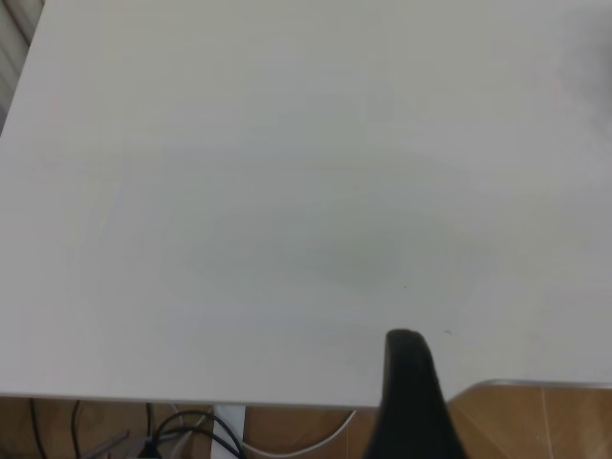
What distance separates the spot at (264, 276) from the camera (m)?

0.510 meters

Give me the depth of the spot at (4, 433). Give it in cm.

130.6 centimeters

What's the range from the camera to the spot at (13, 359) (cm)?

48.7 centimeters

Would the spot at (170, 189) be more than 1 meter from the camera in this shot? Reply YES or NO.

NO

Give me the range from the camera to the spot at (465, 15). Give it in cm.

63.1 centimeters

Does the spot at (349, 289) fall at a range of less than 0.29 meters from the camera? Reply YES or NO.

NO

